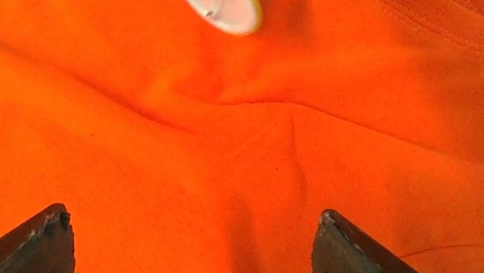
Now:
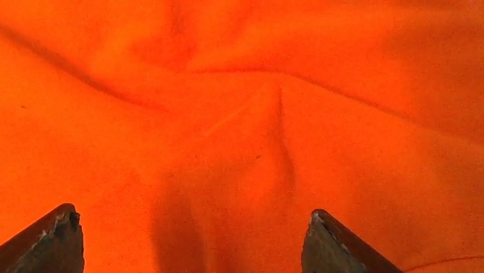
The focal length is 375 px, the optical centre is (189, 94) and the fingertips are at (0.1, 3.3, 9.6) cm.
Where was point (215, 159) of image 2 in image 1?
[243, 172]
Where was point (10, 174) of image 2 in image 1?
[84, 187]
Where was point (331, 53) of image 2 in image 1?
[329, 86]
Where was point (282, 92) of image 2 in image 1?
[293, 117]
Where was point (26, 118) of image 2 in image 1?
[94, 144]
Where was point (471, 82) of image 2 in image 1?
[451, 106]
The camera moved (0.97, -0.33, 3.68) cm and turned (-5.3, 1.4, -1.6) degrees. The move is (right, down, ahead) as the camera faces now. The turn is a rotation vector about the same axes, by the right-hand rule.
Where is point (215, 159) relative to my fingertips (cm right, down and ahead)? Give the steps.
Match in image 1: (243, 172)
Lens distortion: small
Without the rotation = (243, 172) rotated by (5.3, -1.4, 1.6) degrees = (231, 138)
Disparity in y = 138 - 159 = -21 px
Pixels from centre = 138 - 94 = 44 px
Depth = (focal length · move down - pixels from centre · move ahead) / disparity = (375 · (-0.33) - 44 · 3.68) / (-21) = (-123.75 - 161.92) / (-21) = -285.67 / (-21) = 13.6 cm
Right of the camera = (x - centre x) · depth / focal length = (215 - 189) · 13.6 / 375 = 0.9 cm
Down from the camera = (y - centre y) · depth / focal length = (159 - 94) · 13.6 / 375 = 2.4 cm
Offset = (right, down, depth) - fingertips = (0.9, 2.4, 13.6) - (0.1, 3.3, 9.6) = (0.8, -0.9, 4.0) cm
If I closed now, would that point be between the fingertips? no
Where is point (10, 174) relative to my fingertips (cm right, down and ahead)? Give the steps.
Match in image 1: (84, 187)
Lens distortion: small
Without the rotation = (84, 187) rotated by (5.3, -1.4, 1.6) degrees = (74, 148)
Disparity in x = 74 - 10 = 64 px
Pixels from centre = 74 - 189 = -115 px
Depth = (focal length · move right - pixels from centre · move ahead) / disparity = (375 · 0.97 - (-115) · 3.68) / 64 = (363.75 - (-423.2)) / 64 = 786.95 / 64 = 12.3 cm
Right of the camera = (x - centre x) · depth / focal length = (10 - 189) · 12.3 / 375 = -5.9 cm
Down from the camera = (y - centre y) · depth / focal length = (174 - 94) · 12.3 / 375 = 2.6 cm
Offset = (right, down, depth) - fingertips = (-5.9, 2.6, 12.3) - (0.1, 3.3, 9.6) = (-6.0, -0.7, 2.7) cm
If I closed now, would that point be between the fingertips? no
